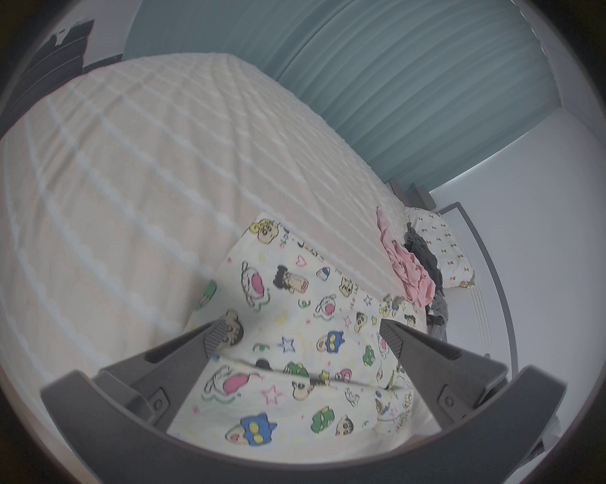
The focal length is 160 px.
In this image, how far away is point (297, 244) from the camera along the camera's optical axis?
0.296 metres

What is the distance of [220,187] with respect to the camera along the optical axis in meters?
0.244

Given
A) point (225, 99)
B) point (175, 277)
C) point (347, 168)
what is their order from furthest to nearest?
point (347, 168)
point (225, 99)
point (175, 277)

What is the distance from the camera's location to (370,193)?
750 mm

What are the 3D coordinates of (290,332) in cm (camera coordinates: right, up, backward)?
(-1.8, -13.0, -21.6)

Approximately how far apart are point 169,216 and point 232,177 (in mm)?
132

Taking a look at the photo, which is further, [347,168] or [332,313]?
[347,168]

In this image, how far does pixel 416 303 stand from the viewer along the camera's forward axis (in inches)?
21.85

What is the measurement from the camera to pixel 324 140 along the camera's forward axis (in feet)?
2.211

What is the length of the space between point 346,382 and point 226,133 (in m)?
0.555

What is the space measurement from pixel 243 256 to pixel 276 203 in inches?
5.43

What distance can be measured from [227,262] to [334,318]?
0.661 feet

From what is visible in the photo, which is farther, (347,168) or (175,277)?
(347,168)

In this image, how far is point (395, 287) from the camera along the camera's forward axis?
1.665ft

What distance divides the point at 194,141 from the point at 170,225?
0.600 feet

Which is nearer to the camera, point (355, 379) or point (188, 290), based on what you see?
point (188, 290)

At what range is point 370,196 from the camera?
2.370ft

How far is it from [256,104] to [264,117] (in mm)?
79

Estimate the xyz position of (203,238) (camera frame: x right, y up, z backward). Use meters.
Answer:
(-0.133, 0.005, -0.198)

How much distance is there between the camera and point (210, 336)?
0.071m

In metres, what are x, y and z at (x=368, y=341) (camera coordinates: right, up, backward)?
(0.141, -0.214, -0.305)

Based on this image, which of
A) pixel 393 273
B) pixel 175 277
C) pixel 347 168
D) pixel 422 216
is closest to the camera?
pixel 175 277

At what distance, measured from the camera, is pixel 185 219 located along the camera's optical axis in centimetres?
19.0
